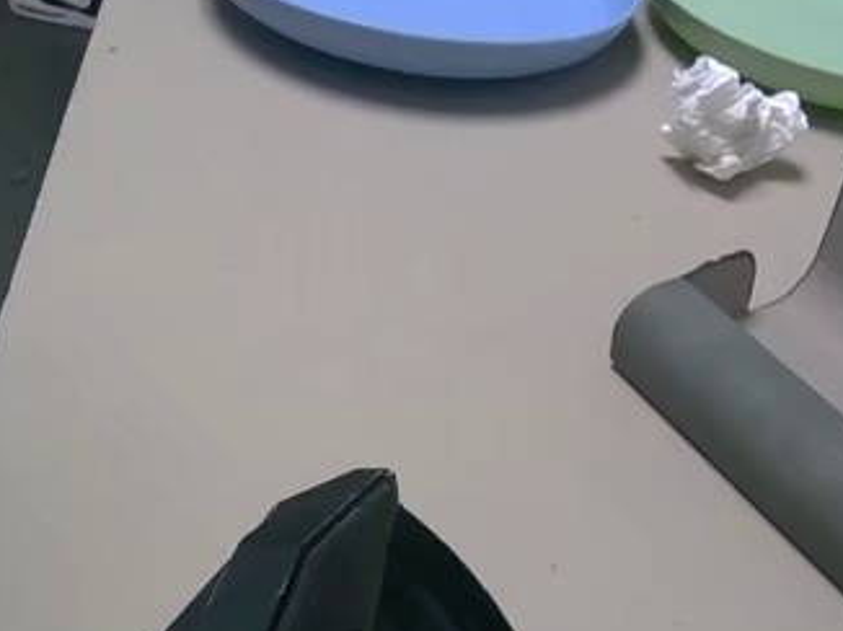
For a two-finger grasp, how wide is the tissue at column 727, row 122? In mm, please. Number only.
47
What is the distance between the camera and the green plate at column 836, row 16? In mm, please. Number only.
500
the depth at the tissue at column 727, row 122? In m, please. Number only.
0.364
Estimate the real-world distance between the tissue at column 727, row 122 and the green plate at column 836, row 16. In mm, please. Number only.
180
